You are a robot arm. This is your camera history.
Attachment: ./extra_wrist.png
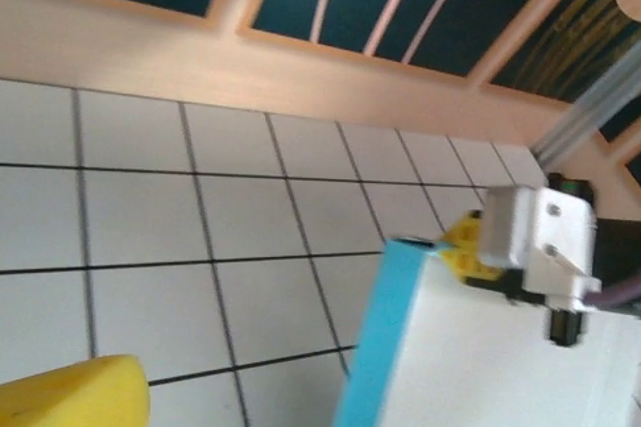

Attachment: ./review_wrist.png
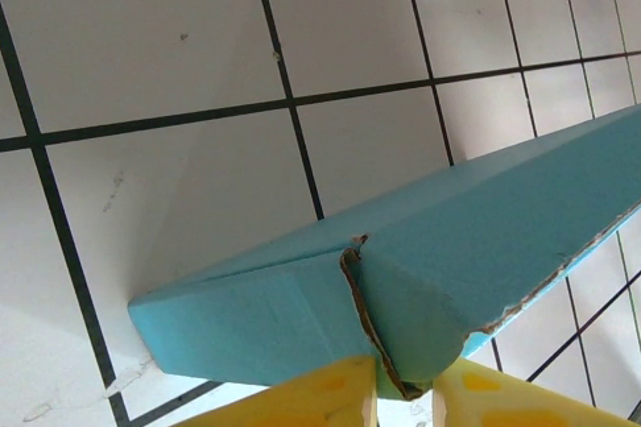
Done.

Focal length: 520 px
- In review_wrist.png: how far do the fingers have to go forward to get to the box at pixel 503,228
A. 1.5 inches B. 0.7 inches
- B
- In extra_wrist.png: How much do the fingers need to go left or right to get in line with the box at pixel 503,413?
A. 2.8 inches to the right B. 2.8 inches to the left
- A
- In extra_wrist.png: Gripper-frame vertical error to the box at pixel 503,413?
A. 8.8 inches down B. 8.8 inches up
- A
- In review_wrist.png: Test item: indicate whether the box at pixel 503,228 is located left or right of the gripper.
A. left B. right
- B
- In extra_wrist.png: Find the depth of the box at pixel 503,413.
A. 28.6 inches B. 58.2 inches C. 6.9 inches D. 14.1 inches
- D
